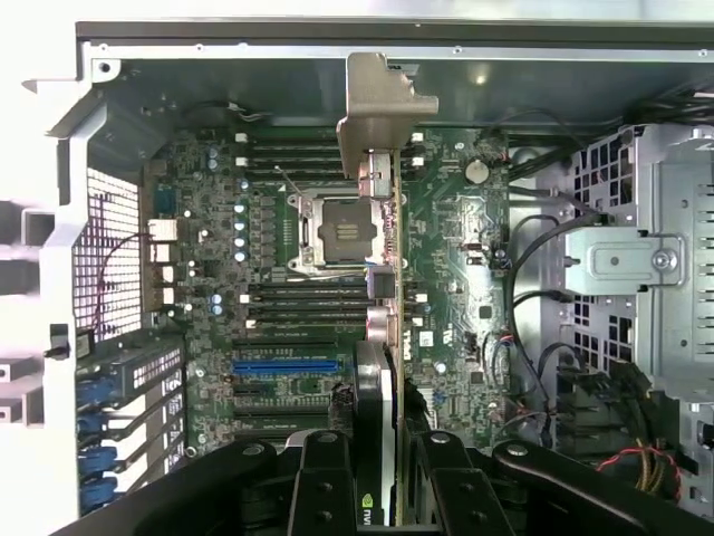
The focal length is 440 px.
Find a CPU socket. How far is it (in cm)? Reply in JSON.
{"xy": [334, 235], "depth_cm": 38.0}
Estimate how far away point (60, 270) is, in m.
0.229
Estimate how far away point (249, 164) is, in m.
0.370
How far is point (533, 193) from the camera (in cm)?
40.1
